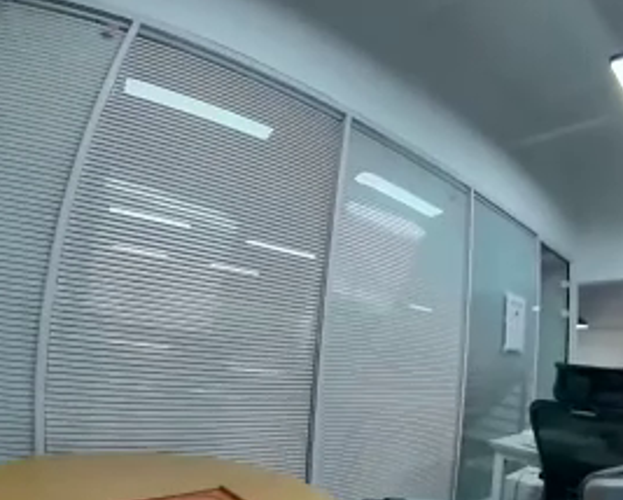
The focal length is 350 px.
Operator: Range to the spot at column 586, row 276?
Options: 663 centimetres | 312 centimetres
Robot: 312 centimetres
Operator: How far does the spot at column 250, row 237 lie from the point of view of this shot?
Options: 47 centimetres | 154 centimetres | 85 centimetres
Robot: 154 centimetres
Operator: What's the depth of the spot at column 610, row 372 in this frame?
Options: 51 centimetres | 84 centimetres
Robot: 84 centimetres
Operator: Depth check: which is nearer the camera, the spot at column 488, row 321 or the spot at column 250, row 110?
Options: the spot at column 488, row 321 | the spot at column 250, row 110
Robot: the spot at column 250, row 110
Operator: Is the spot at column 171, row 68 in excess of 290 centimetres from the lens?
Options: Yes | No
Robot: No
